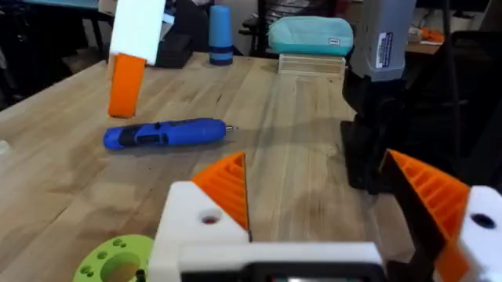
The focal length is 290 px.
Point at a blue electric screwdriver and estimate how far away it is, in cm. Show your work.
Pixel: (196, 131)
Endpoints: (103, 140), (237, 127)
Size in the image = sqrt((237 - 103)**2 + (140 - 127)**2) = 135 px
Real size ~ 23.2 cm
Depth = focal length * real size / size in the image = 290 * 23.2 / 135 = 49.8 cm
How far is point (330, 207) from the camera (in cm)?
39.7
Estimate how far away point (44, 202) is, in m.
0.387
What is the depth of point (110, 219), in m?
0.366
